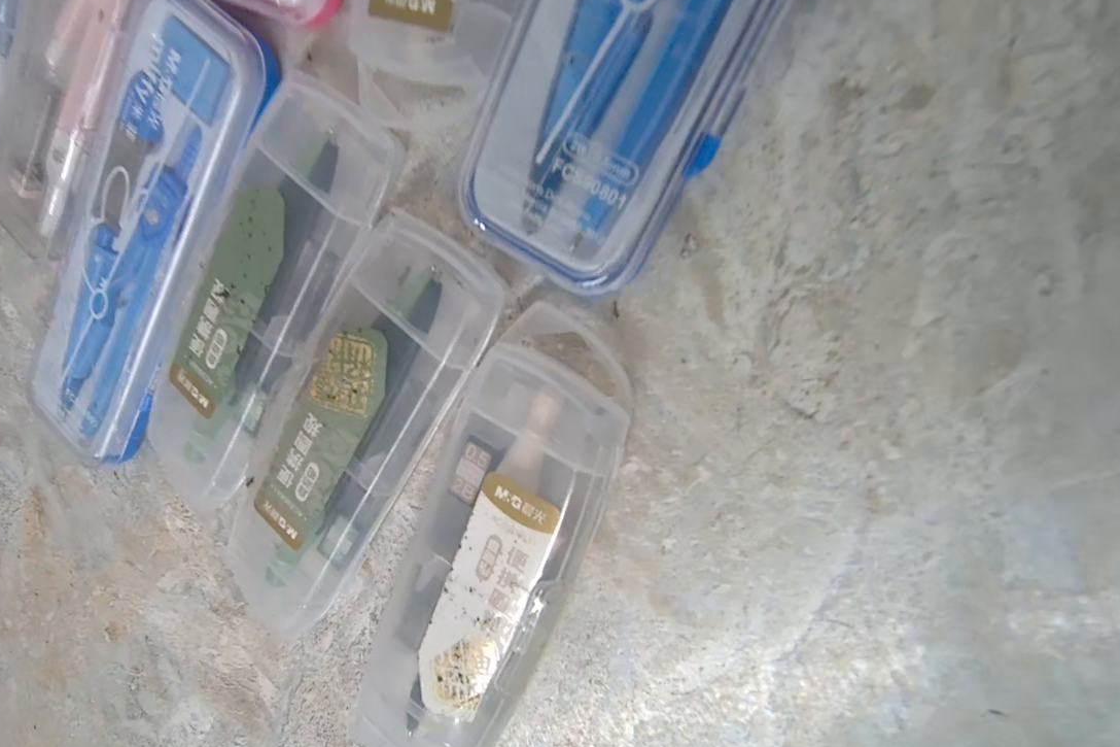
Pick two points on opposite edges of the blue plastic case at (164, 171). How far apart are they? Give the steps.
Physical size ≈ 15.7 cm
Endpoints: (78, 453), (216, 6)
Size in the image = sqrt((216 - 78)^2 + (453 - 6)^2) = 468 px
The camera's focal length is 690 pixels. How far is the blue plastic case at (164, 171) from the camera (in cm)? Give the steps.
Depth = focal length * physical size / size in the image = 690 * 15.7 / 468 = 23.1 cm
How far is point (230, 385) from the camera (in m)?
0.223
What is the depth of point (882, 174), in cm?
14.8
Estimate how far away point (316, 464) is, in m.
0.211
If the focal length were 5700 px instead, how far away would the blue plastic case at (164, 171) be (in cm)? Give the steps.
Depth = focal length * physical size / size in the image = 5700 * 15.7 / 468 = 191.2 cm
